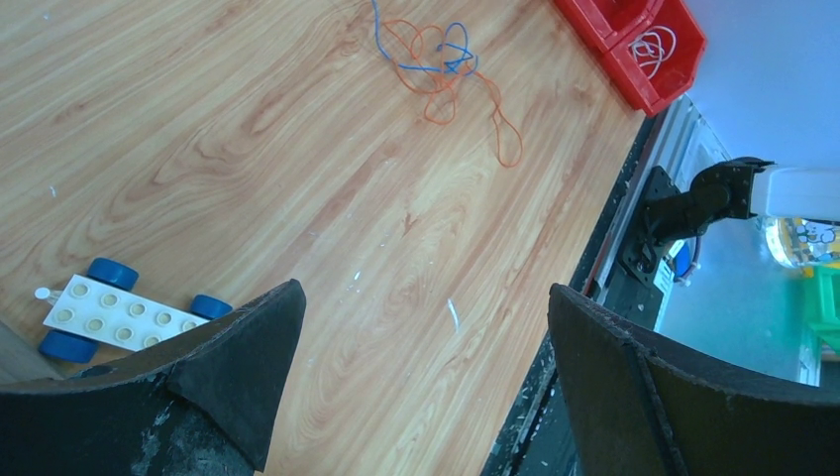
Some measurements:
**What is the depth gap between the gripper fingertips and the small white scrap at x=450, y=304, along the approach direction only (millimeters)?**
137mm

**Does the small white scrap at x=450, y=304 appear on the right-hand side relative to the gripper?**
yes

